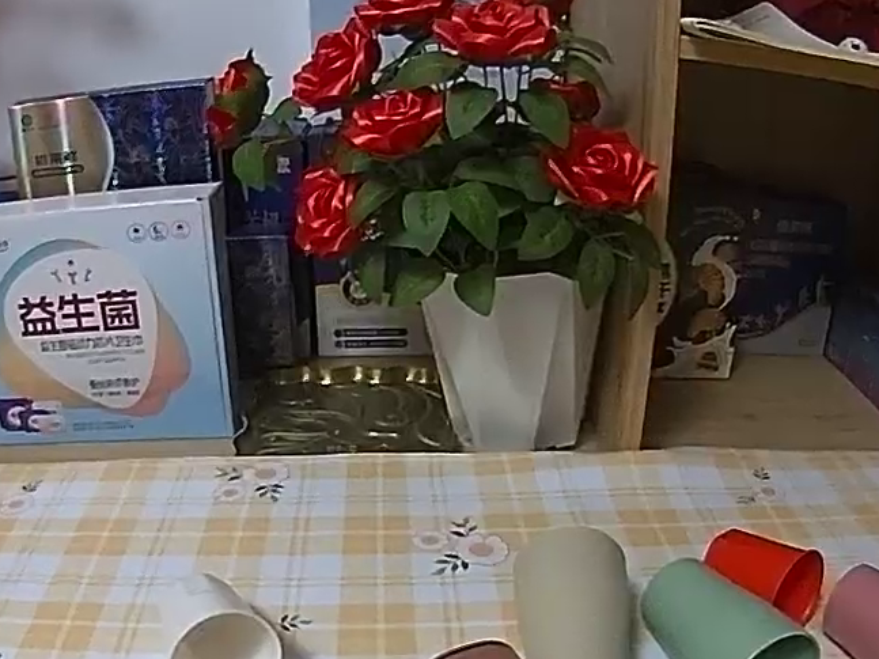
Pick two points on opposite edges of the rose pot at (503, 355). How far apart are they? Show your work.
True size: about 13.1 cm
Edge pixels: (440, 372), (591, 356)
Size in the image = sqrt((591 - 440)^2 + (372 - 356)^2) = 152 px
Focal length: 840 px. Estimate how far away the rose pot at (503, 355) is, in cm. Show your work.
Depth = focal length * true size / size in the image = 840 * 13.1 / 152 = 72.4 cm
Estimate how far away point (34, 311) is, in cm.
72.3
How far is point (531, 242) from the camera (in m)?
0.57
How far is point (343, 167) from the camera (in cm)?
59.1
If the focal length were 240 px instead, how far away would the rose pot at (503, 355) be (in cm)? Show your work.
Depth = focal length * true size / size in the image = 240 * 13.1 / 152 = 20.7 cm
